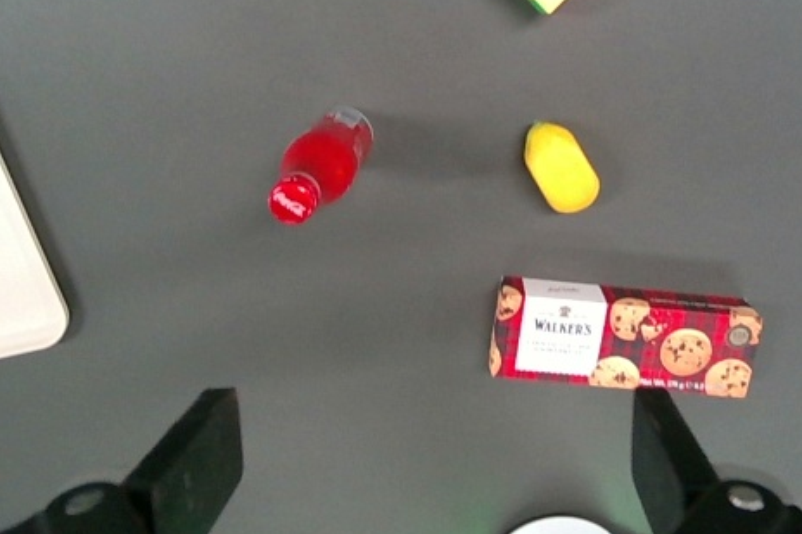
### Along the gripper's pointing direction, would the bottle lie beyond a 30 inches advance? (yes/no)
No.

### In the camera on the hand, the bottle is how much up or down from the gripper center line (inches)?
Up by 0.7 inches.

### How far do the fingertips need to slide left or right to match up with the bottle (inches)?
Left by 3.7 inches.

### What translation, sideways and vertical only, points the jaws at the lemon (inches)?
Right by 3.2 inches, up by 0.2 inches.

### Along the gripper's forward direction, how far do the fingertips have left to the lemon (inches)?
~15.6 inches.

